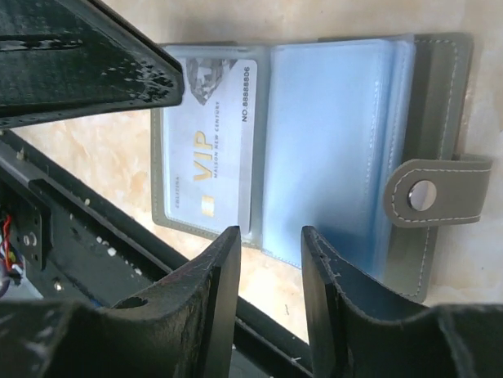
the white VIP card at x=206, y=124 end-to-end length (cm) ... 8
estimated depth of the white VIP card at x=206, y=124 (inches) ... 7
